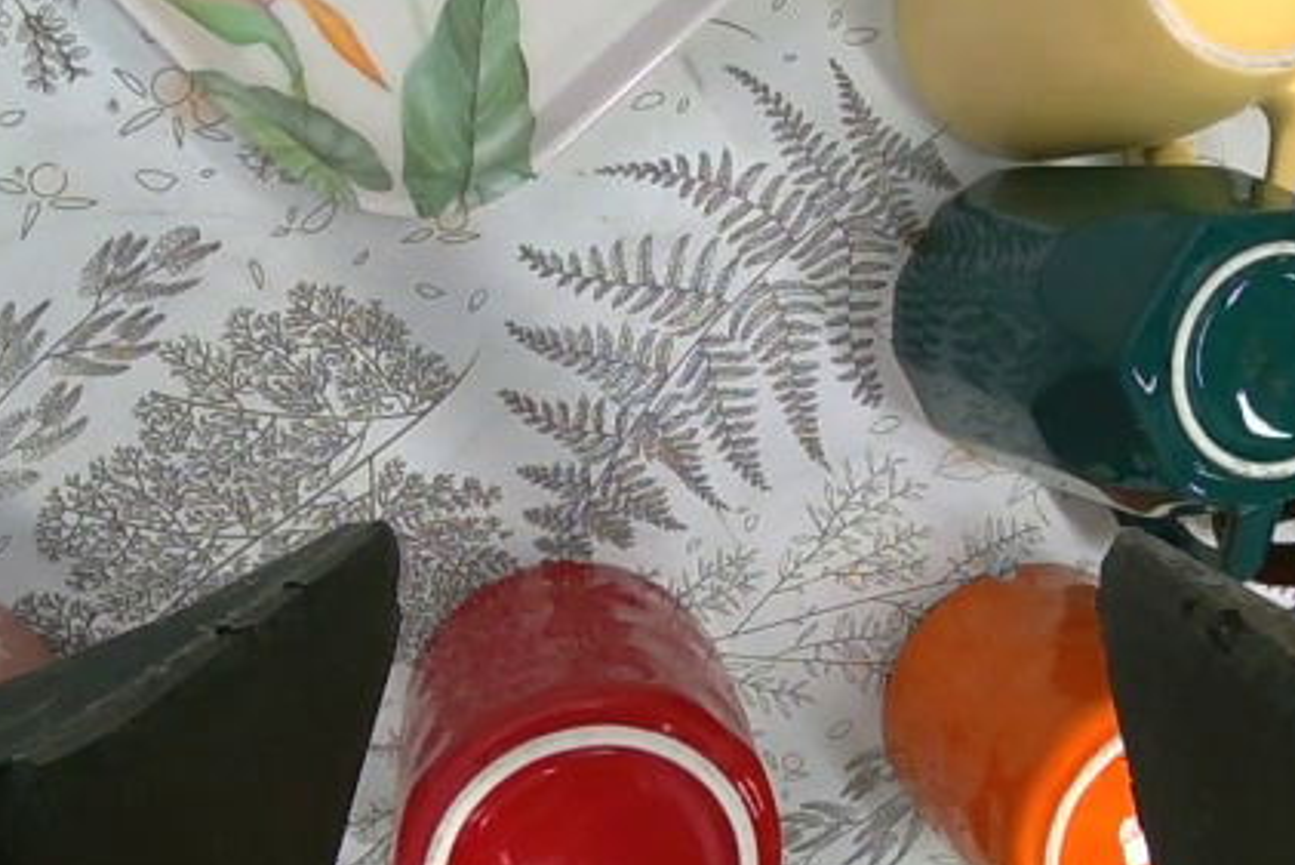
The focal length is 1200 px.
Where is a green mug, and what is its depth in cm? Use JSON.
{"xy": [1164, 340], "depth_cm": 22.7}
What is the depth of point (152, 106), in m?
0.287
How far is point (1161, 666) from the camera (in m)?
0.125
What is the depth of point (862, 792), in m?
0.352
